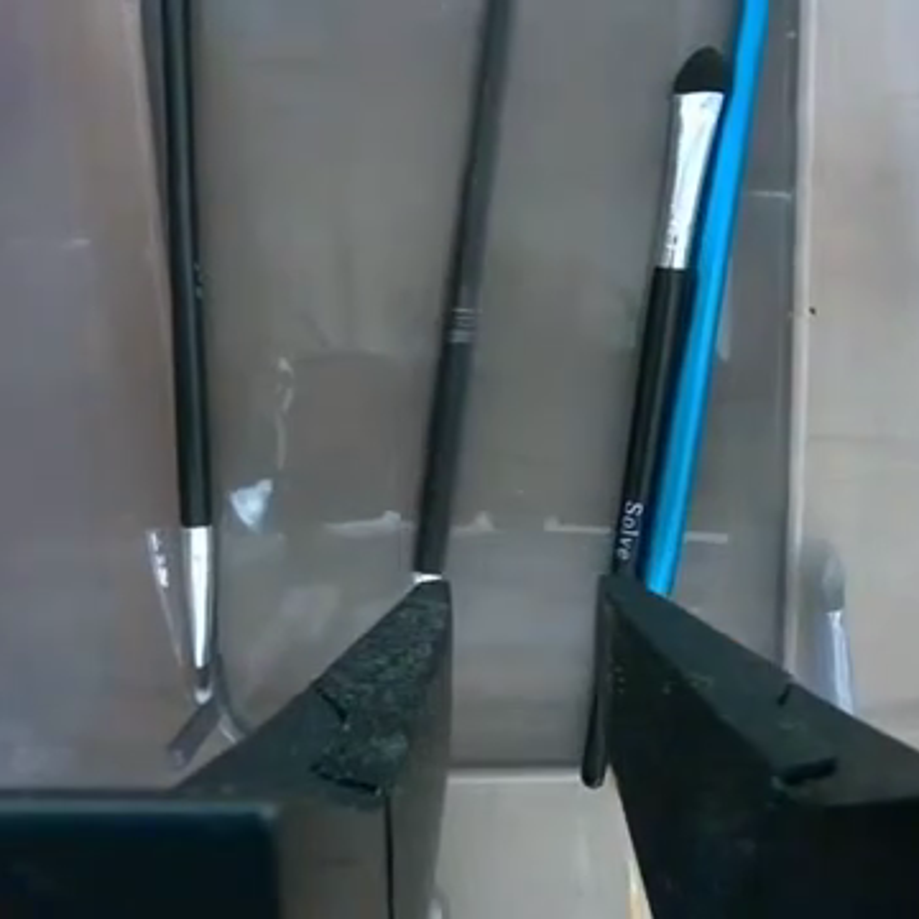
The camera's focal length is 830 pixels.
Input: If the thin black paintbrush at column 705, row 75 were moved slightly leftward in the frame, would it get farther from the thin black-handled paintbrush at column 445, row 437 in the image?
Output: no
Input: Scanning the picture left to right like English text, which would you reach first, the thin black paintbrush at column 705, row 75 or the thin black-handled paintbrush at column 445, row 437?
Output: the thin black-handled paintbrush
